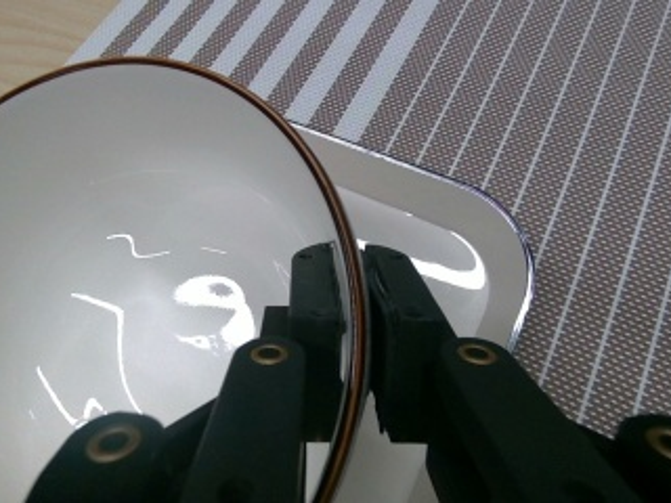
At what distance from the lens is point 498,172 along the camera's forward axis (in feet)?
0.559

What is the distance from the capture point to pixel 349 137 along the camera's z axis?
18.2cm

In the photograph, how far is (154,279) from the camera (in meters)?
0.120

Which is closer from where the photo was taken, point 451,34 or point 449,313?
point 449,313

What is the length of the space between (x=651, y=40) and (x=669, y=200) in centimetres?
7.4

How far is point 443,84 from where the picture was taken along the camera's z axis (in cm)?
18.9

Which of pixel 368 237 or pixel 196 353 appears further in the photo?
pixel 368 237

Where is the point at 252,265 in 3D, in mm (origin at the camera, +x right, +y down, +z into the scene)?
(-21, 3, 115)

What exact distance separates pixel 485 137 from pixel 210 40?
0.435 feet

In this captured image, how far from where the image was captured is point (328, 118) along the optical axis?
0.612 ft

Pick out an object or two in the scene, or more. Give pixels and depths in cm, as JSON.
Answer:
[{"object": "white square plate", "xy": [449, 210], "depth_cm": 15.5}, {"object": "brown-and-white striped mat", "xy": [619, 126], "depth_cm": 17.5}]

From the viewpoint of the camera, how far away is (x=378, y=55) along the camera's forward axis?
19.8cm

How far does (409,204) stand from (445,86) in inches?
2.40

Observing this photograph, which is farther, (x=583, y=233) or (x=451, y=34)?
(x=451, y=34)

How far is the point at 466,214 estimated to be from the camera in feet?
0.500

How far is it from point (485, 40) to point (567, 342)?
12.9 centimetres

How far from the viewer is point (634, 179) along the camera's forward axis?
166mm

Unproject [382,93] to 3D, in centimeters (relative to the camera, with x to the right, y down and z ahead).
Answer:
(1.9, -6.5, 19.0)
